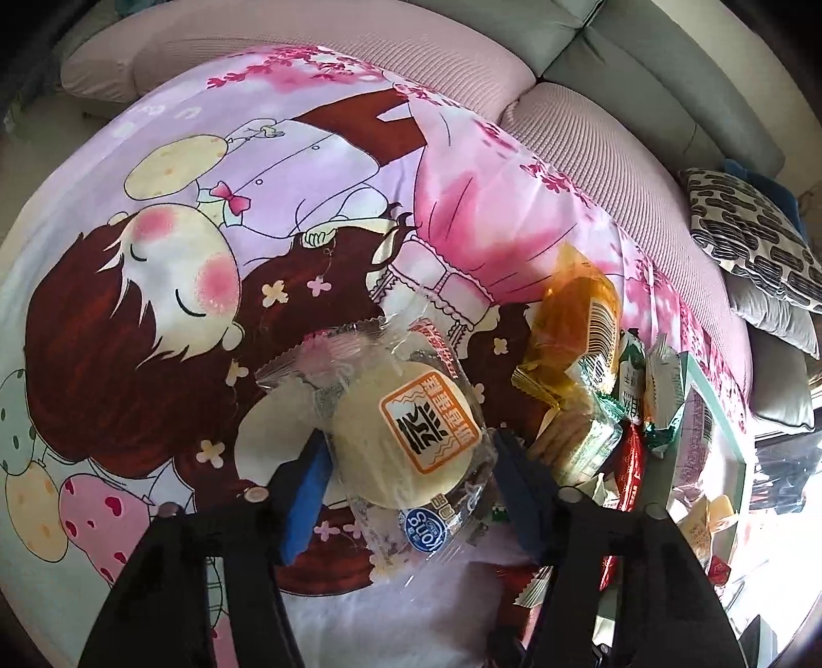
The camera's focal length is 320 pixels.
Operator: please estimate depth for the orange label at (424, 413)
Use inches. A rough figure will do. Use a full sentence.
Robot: From where the picture was taken, the orange label at (424, 413) is about 4 inches away.
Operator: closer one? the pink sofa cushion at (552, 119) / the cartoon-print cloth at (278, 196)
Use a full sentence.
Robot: For the pink sofa cushion at (552, 119) versus the cartoon-print cloth at (278, 196), closer to the camera is the cartoon-print cloth.
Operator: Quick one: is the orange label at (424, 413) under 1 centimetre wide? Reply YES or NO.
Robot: NO
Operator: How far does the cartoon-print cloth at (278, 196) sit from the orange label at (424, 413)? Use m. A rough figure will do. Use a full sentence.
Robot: From the orange label at (424, 413) to the cartoon-print cloth at (278, 196) it is 0.13 metres.
